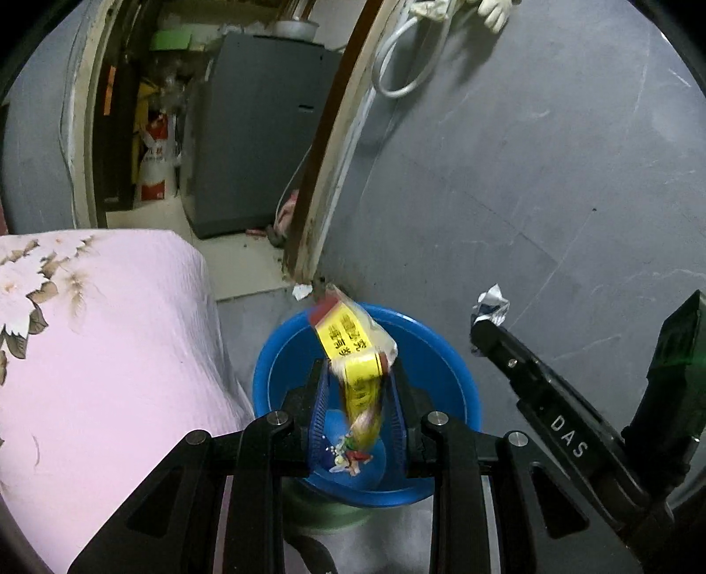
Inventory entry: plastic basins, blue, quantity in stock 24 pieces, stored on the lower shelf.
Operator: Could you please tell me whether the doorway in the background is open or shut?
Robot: It is open.
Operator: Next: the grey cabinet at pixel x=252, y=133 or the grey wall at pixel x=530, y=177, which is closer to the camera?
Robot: The grey wall.
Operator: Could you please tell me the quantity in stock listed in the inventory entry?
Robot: 24 pieces.
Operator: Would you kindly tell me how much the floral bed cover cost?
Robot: I'm sorry, but the price of the bed cover can't be told from the photo.
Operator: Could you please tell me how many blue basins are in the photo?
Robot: One blue basin.
